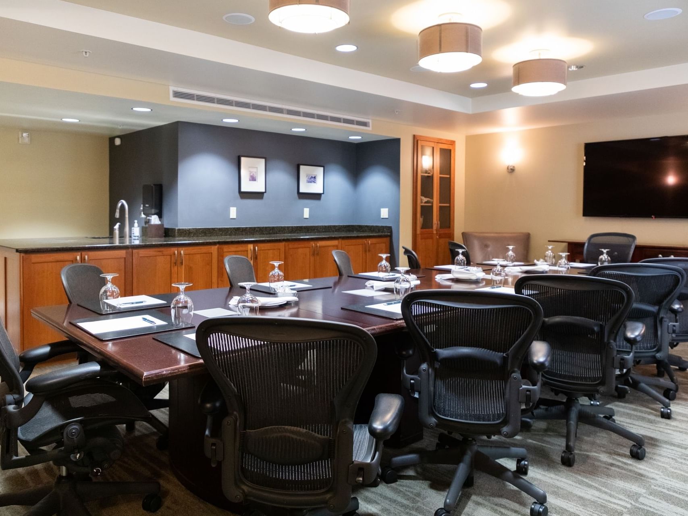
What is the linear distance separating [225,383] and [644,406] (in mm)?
3030

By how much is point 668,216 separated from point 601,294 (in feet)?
14.3

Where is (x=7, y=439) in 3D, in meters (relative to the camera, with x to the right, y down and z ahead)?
(-1.16, 0.63, 1.87)

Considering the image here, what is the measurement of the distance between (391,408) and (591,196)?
600 centimetres

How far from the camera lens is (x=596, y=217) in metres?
6.83

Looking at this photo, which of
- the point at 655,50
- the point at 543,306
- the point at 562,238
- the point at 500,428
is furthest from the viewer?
the point at 562,238

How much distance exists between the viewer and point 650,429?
10.3ft

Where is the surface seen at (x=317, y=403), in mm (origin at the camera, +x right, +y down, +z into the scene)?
(-79, 433, 1615)

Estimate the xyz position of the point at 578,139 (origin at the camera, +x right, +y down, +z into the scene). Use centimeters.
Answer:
(299, -151, 691)

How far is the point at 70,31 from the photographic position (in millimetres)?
3443

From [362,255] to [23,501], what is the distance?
17.1 feet

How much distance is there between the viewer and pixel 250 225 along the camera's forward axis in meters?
6.59

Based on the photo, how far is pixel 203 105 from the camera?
5062 mm

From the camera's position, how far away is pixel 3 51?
12.5ft

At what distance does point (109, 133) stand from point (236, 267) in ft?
14.5

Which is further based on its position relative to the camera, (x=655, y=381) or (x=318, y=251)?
(x=318, y=251)

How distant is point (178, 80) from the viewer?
182 inches

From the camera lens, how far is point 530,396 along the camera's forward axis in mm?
2117

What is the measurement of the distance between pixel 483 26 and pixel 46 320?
345cm

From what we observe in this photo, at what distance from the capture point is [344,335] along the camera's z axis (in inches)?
58.7

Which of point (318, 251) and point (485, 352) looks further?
point (318, 251)

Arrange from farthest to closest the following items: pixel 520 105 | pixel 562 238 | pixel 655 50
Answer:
pixel 562 238, pixel 520 105, pixel 655 50
